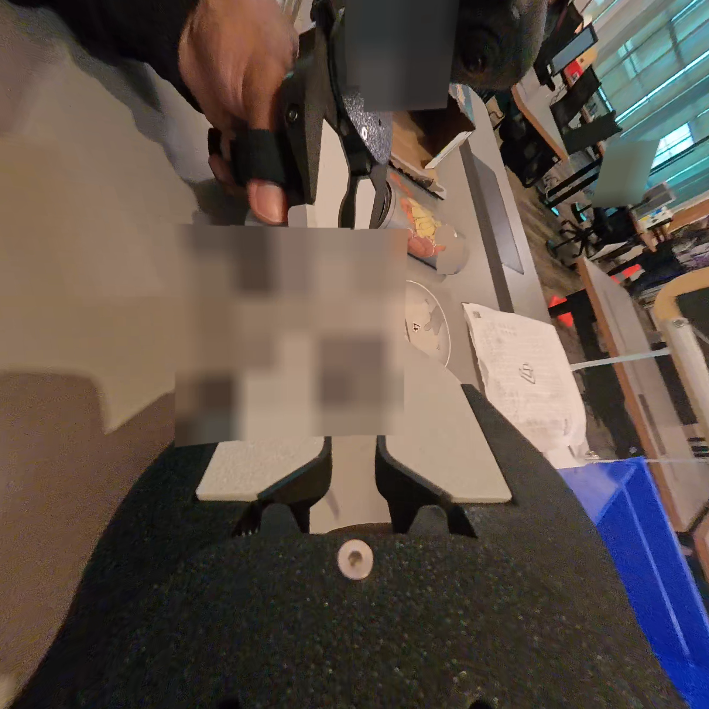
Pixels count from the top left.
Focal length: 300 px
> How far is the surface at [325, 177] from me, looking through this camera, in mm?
149
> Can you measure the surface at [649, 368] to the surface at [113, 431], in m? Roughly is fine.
2.25
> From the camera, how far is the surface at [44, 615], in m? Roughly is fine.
0.12
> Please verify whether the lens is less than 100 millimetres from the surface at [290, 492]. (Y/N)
Y
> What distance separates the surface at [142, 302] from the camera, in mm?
179
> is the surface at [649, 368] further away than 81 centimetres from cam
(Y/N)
Y
